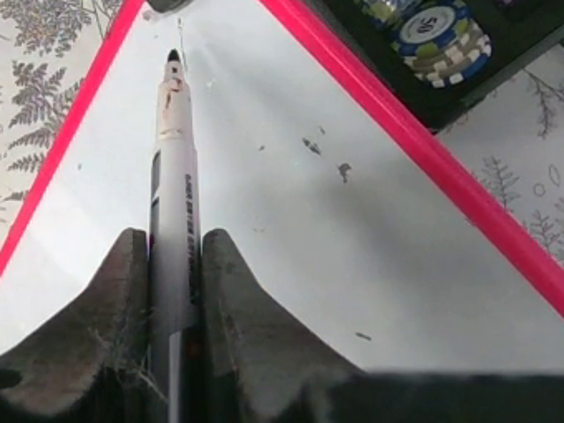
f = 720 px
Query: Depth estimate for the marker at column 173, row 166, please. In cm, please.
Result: Roughly 14.7 cm from the viewpoint.
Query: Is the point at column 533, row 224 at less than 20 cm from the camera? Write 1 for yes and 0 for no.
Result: 0
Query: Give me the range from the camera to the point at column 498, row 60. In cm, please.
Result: Its depth is about 35.5 cm.
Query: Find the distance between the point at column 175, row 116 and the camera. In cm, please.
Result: Maybe 15.6 cm.
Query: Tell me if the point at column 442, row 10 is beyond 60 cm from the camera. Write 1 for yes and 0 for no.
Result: 0
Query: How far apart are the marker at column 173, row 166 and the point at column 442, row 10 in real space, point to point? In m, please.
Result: About 0.251 m apart.
